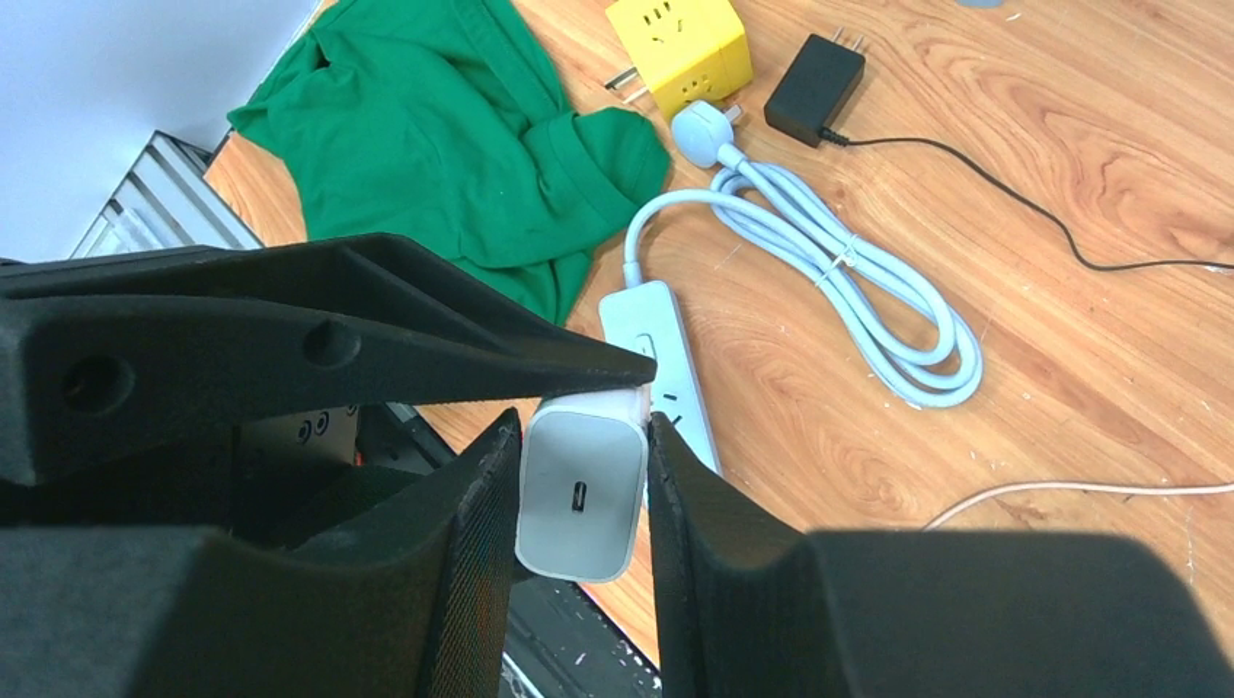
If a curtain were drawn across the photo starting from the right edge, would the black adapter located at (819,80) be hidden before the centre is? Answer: yes
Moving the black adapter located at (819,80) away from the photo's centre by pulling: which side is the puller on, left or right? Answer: right
